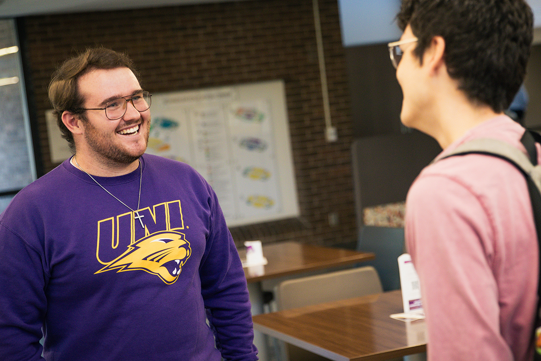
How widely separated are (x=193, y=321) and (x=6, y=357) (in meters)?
0.44

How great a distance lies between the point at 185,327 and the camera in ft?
5.95

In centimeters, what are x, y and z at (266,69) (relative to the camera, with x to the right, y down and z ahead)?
(-4, -127, 831)

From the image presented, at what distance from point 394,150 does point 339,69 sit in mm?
1806

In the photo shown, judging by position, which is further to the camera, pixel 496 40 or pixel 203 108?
pixel 203 108

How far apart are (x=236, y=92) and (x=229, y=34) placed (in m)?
0.66

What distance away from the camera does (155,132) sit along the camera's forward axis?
7.98 metres

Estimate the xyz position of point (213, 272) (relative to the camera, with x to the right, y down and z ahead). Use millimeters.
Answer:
(-159, 256, 2039)

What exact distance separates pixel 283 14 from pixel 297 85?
84cm

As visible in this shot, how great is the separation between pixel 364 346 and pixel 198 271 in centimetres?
63

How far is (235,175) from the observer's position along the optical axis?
828 centimetres

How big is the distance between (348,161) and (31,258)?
712 centimetres

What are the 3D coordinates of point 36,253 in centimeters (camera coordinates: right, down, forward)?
(-54, 17, 170)

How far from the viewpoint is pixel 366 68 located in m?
9.04

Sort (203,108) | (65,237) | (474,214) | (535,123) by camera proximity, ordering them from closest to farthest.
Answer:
1. (474,214)
2. (65,237)
3. (203,108)
4. (535,123)

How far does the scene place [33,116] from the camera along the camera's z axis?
296 inches

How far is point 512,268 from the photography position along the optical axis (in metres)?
1.03

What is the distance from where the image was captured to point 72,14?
24.7 ft

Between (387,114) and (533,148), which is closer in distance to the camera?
(533,148)

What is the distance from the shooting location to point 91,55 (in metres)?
1.88

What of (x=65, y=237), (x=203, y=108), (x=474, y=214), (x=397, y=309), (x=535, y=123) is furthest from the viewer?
(x=535, y=123)

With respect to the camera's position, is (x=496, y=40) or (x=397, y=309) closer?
(x=496, y=40)

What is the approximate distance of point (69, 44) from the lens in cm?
759
